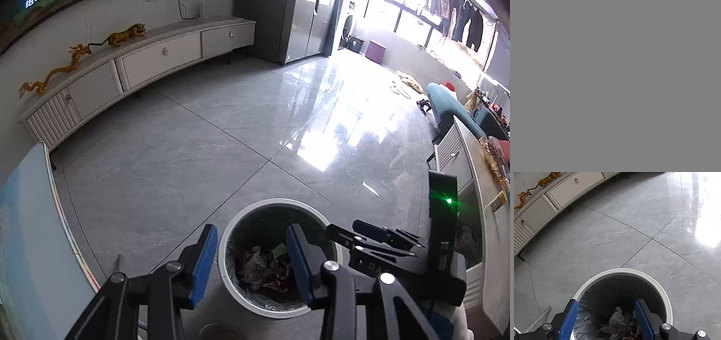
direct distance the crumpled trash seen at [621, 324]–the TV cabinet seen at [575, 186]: 121cm
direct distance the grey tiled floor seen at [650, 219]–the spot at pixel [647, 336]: 80cm
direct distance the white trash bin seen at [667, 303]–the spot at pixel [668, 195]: 95cm
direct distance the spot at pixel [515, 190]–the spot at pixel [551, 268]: 96cm
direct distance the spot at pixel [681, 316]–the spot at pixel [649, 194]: 95cm
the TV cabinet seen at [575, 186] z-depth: 106cm
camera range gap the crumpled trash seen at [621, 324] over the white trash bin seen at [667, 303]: 13cm
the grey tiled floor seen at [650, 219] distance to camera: 79cm
